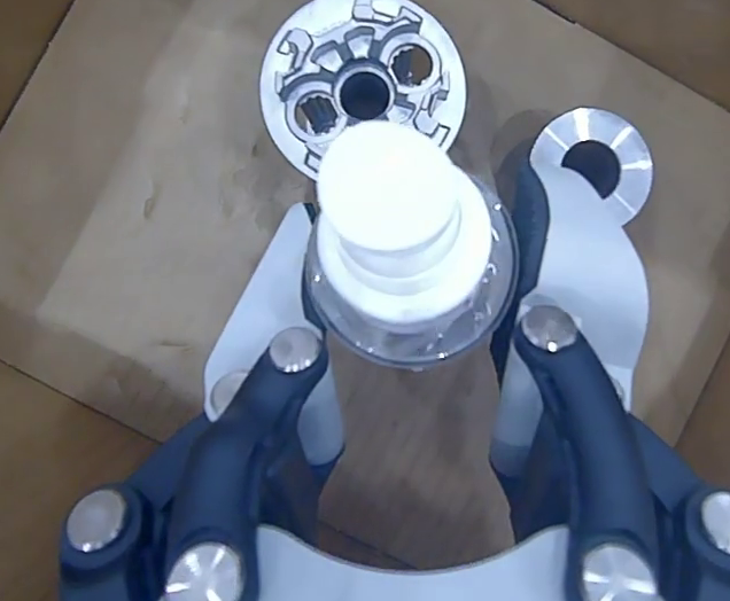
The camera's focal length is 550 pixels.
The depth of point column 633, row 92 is 20.1 cm.
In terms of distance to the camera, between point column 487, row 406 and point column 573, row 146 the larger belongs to point column 487, row 406.
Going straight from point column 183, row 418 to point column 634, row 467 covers 18.7 cm.
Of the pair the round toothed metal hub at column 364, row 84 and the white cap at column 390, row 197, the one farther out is the round toothed metal hub.
